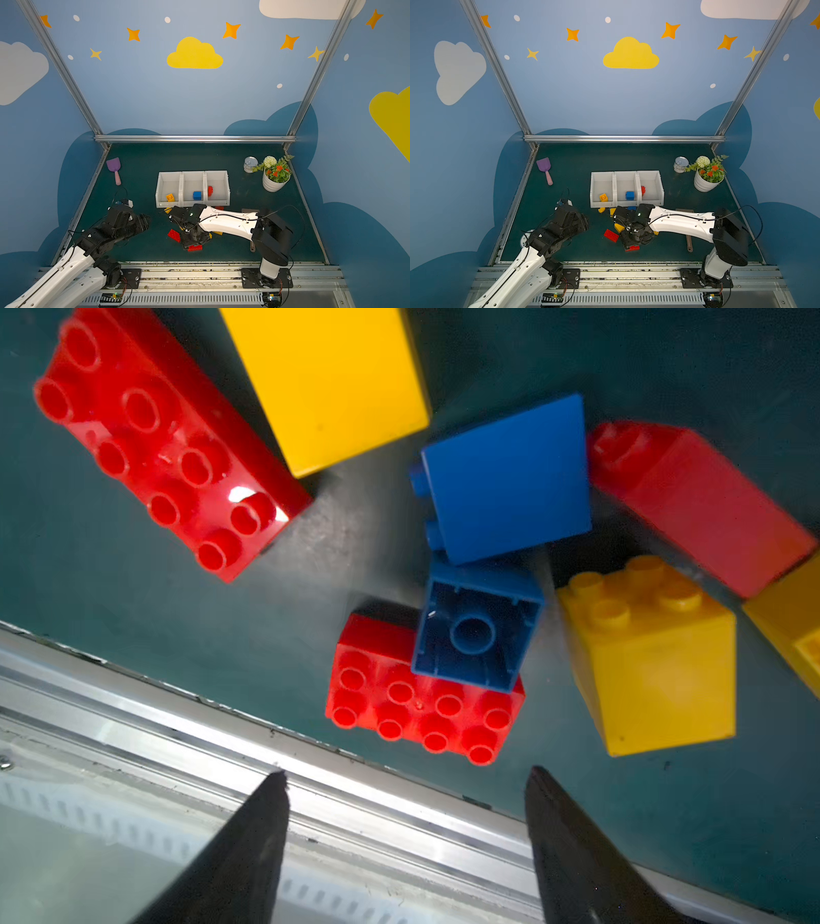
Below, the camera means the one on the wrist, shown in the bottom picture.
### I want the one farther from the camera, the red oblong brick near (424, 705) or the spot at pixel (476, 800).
spot at pixel (476, 800)

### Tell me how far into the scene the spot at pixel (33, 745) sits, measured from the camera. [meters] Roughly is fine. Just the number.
0.18

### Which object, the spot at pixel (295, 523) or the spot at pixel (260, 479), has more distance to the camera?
spot at pixel (295, 523)

